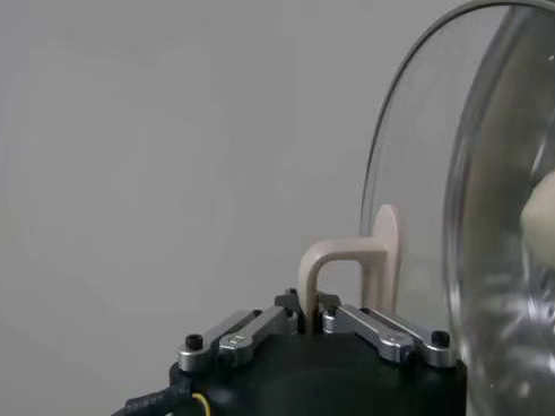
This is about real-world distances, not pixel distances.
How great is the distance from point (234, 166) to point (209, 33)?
179mm

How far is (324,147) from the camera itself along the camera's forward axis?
492 millimetres

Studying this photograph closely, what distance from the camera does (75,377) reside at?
551 millimetres

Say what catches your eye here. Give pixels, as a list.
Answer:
- round glass lid (424, 170)

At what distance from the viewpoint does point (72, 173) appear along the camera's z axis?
534 mm

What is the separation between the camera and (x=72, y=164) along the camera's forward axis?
1.750ft

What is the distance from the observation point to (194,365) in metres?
0.15

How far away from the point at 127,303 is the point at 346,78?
1.426ft

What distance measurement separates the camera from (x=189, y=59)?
0.50 metres

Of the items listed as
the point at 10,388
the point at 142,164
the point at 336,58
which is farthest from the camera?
the point at 10,388

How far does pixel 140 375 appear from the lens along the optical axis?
0.54 meters

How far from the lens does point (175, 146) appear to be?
51.1 centimetres

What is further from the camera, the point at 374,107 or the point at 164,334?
the point at 164,334

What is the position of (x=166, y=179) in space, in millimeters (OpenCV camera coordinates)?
(-152, -40, 516)

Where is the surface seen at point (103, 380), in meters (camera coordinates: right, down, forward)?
(-0.256, 0.254, 0.546)

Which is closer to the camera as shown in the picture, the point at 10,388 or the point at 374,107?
the point at 374,107

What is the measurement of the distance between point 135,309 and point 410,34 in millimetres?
527

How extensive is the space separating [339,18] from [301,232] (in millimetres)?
282
